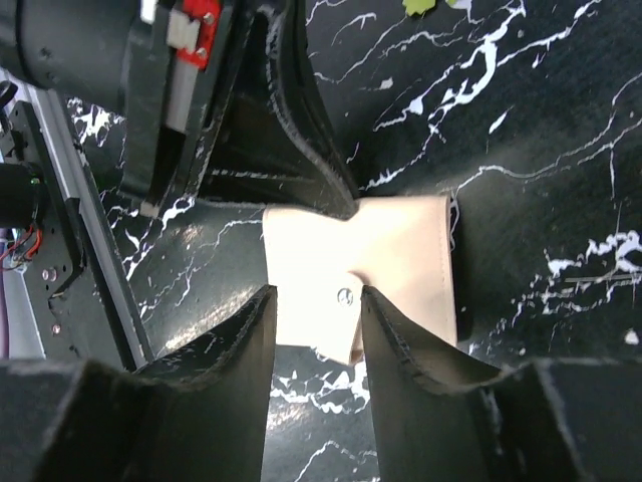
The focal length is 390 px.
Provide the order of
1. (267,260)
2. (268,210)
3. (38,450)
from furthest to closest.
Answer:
(267,260), (268,210), (38,450)

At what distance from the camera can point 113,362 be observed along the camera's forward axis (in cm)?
33.8

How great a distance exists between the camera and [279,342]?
0.226 metres

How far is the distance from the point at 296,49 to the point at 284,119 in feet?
0.079

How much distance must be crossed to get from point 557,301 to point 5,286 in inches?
21.08

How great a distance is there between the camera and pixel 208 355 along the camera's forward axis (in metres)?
0.083

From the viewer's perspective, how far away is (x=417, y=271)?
18.2 cm

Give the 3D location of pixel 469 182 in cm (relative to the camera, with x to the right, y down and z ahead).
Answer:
(6.7, -2.9, 18.0)

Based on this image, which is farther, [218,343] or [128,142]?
[128,142]

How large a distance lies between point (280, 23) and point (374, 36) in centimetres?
11.8

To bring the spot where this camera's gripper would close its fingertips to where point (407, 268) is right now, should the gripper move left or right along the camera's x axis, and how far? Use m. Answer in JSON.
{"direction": "right", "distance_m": 0.041}

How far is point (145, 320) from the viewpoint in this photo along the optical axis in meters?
0.314

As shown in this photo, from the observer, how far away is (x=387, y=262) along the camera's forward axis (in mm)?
190

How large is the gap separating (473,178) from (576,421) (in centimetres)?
16.2

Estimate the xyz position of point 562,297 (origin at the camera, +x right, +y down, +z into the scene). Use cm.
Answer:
(9.9, 2.2, 16.2)

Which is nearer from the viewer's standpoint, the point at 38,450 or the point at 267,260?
the point at 38,450

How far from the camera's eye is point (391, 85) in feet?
0.651

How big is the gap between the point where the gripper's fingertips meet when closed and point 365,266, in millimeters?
53

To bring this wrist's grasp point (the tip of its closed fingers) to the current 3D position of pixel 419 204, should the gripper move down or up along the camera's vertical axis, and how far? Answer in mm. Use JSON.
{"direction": "up", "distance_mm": 38}

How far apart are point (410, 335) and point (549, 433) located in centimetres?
6.1

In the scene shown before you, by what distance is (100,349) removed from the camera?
346 millimetres

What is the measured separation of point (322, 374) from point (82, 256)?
0.263m

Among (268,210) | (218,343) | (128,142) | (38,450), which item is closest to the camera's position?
(38,450)

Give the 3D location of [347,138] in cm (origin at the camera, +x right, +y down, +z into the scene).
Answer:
(1.2, -5.8, 21.2)

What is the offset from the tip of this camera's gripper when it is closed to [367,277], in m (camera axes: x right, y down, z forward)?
(0.023, -0.003, 0.046)

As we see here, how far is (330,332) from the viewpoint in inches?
7.97

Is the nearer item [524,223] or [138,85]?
[138,85]
